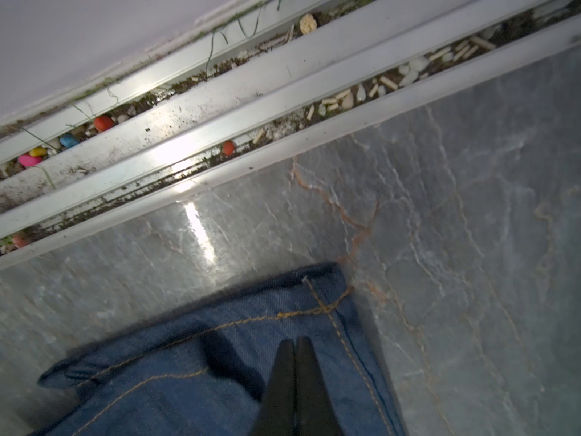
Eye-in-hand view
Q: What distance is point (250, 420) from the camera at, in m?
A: About 0.129 m
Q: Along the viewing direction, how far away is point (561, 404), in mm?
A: About 127 mm
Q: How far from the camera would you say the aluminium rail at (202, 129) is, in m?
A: About 0.112 m
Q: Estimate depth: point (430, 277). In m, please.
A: About 0.109 m
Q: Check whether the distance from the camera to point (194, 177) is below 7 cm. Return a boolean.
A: False
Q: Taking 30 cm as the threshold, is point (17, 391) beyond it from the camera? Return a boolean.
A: False
